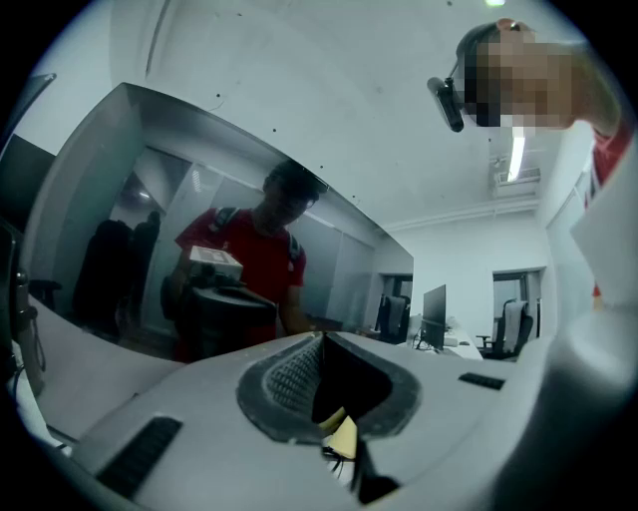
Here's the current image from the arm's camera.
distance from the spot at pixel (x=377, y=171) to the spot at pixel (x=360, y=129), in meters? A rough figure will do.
0.91
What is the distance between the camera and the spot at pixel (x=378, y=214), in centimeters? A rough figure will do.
378
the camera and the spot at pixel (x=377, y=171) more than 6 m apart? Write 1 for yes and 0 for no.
0
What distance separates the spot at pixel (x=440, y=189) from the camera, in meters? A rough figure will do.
2.48
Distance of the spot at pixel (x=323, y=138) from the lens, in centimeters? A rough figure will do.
213
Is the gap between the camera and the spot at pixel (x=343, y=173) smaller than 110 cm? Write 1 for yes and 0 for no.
0
